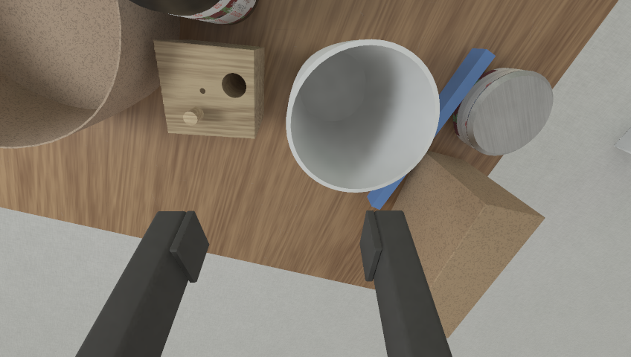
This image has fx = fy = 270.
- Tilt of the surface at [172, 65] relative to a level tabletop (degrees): 0
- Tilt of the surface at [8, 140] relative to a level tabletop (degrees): 89
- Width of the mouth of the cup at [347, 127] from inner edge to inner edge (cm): 8.1
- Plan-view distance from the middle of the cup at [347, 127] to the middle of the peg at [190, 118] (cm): 11.2
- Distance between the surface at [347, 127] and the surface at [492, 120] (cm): 14.3
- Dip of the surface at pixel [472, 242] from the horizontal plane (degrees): 0
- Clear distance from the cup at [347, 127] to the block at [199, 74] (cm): 2.7
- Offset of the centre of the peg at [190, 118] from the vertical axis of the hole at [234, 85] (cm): 3.6
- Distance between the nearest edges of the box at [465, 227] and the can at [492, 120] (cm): 1.9
